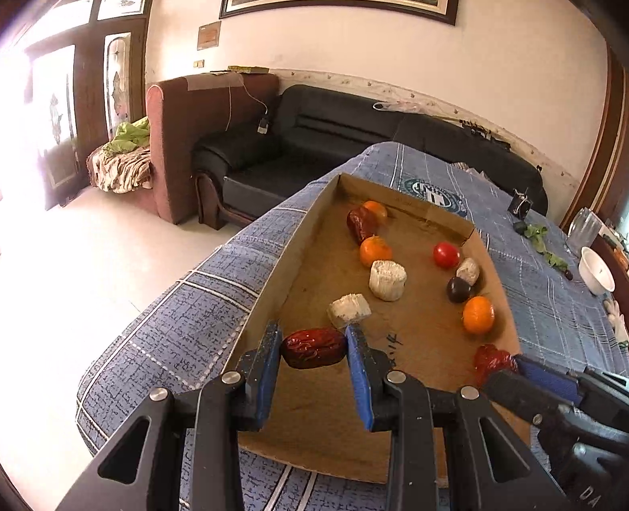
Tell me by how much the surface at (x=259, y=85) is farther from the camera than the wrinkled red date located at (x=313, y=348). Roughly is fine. Looks like 123 centimeters.
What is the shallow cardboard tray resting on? The tray is resting on a surface covered with a blue patterned cloth.
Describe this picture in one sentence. A black gripper with blue tips holds a wrinkled reddish date over a cardboard tray of small fruits and whitish chunks, in a living room with a black sofa and a bright doorway behind.
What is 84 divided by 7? 84 divided by 7 is 12.
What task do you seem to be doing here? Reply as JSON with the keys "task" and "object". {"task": "picking up or placing an item over a cardboard tray", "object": "wrinkled dark red date"}
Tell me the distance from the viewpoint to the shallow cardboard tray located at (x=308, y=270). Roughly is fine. Looks like 21 centimeters.
